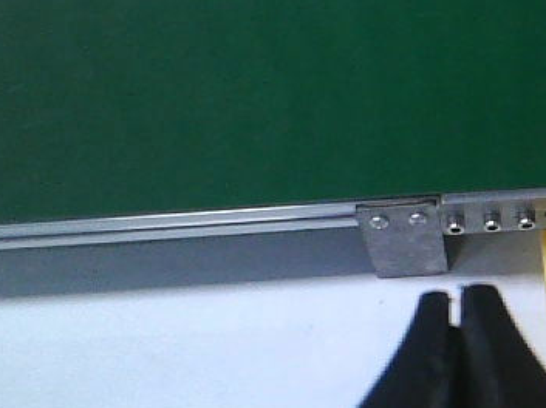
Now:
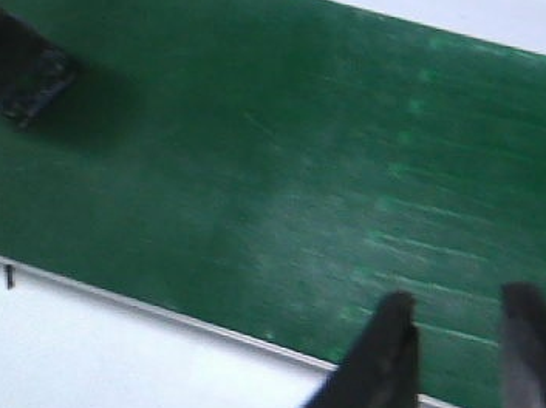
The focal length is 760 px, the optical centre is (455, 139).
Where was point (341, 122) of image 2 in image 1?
[65, 38]
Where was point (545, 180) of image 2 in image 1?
[258, 28]
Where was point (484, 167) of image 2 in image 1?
[204, 34]
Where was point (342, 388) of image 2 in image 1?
on the gripper
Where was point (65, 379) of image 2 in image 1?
out of view
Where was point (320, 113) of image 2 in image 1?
[44, 36]
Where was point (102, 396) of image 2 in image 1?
out of view
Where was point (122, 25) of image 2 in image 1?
out of view
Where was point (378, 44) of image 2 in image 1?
out of view
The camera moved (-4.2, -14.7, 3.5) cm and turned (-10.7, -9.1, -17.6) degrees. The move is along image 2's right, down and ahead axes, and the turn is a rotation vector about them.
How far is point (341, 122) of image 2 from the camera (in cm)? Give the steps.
In image 1: (65, 38)
Lens distortion: small
Without the rotation = (65, 38) rotated by (10.7, 9.1, 17.6) degrees = (257, -195)
Disparity in y = -195 − 122 = -317 px
Pixels from centre = -195 − 139 = -334 px
Depth = (focal length × move down − pixels from centre × move ahead) ÷ disparity = (760 × (-14.7) − (-334) × 3.5) ÷ (-317) = (-11172 − (-1169)) ÷ (-317) = -10003 ÷ (-317) = 31.6 cm
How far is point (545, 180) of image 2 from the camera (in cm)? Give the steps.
In image 1: (258, 28)
Lens distortion: small
Without the rotation = (258, 28) rotated by (10.7, 9.1, 17.6) degrees = (440, -155)
Disparity in y = -155 − 180 = -335 px
Pixels from centre = -155 − 139 = -294 px
Depth = (focal length × move down − pixels from centre × move ahead) ÷ disparity = (760 × (-14.7) − (-294) × 3.5) ÷ (-335) = (-11172 − (-1029)) ÷ (-335) = -10143 ÷ (-335) = 30.3 cm
